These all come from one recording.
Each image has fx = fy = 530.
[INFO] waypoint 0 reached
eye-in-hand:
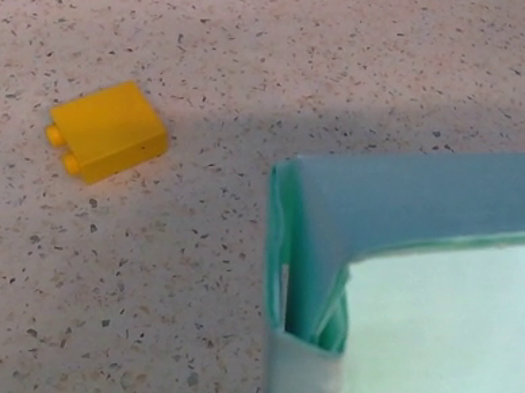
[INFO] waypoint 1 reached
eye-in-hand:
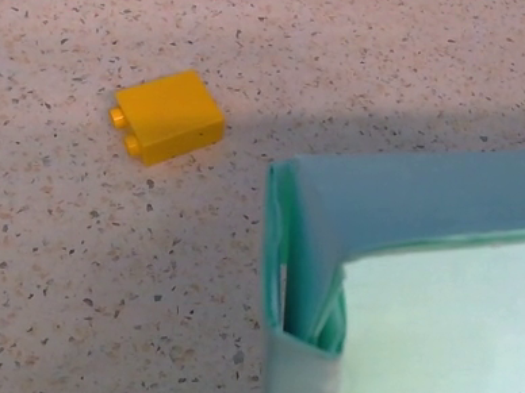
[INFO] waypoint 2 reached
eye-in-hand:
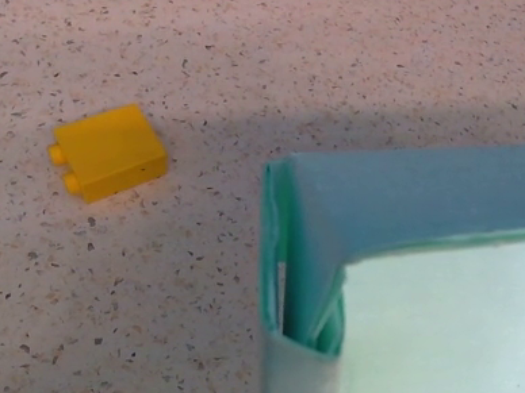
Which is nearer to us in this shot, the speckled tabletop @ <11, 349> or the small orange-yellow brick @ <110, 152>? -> The speckled tabletop.
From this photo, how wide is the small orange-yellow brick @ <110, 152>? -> 4.1 centimeters.
